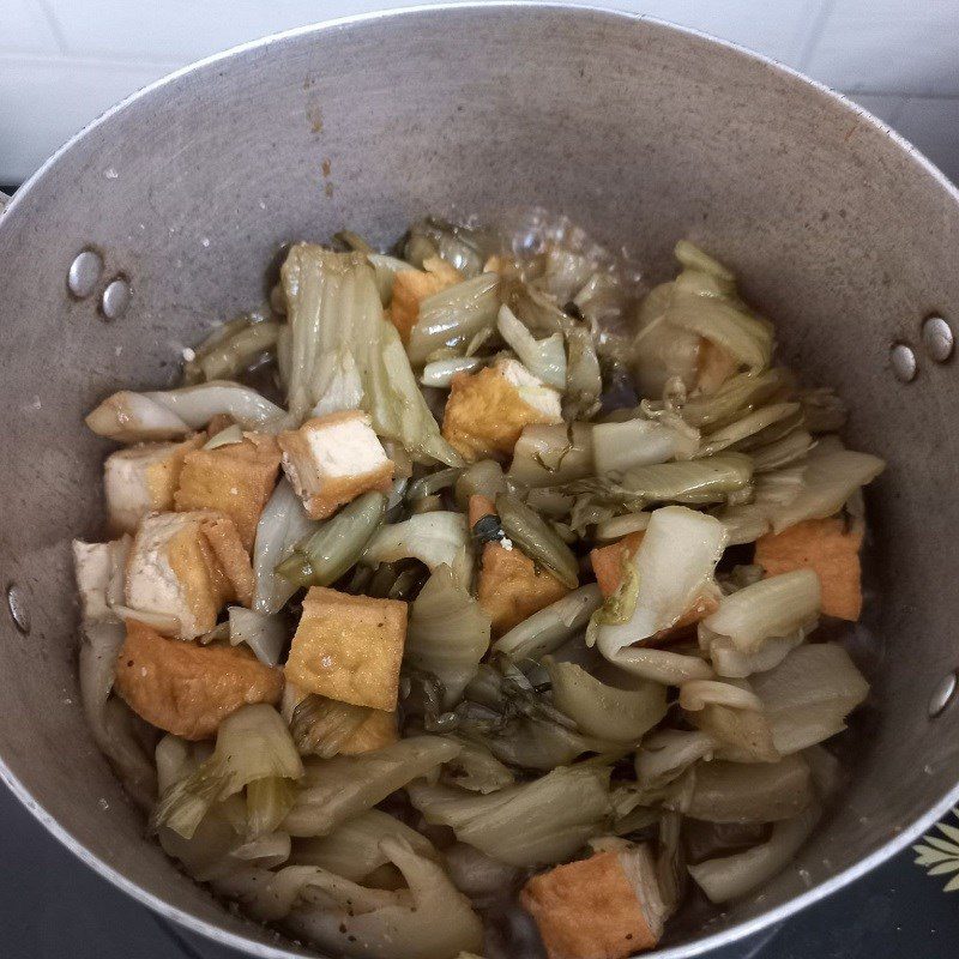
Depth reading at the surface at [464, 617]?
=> I'd say 328 millimetres.
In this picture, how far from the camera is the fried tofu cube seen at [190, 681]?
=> 329 millimetres from the camera.
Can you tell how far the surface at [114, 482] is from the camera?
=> Approximately 362 millimetres.
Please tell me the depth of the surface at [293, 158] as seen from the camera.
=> Its depth is about 374 millimetres.
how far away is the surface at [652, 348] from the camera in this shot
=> About 382 millimetres.
